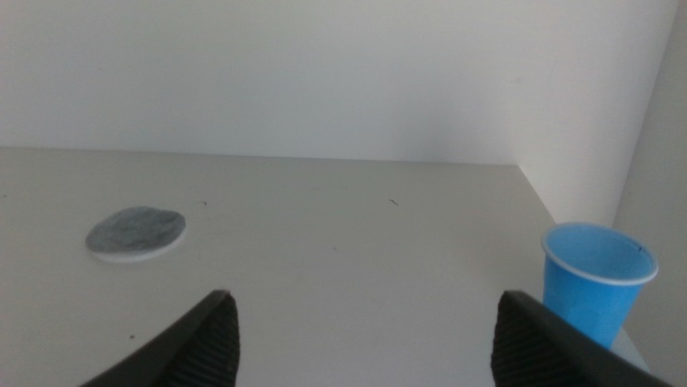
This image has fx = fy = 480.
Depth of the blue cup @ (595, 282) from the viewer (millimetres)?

The camera is 308 millimetres from the blue cup @ (595, 282).

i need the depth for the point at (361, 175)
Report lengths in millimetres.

About 604 millimetres.

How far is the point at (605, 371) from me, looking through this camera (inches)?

That's 3.1 inches.

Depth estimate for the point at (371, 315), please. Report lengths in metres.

I'd estimate 0.384 metres.

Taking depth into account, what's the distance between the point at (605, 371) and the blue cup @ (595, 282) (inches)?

My estimate is 10.1 inches.

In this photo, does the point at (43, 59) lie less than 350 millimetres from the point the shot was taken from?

No

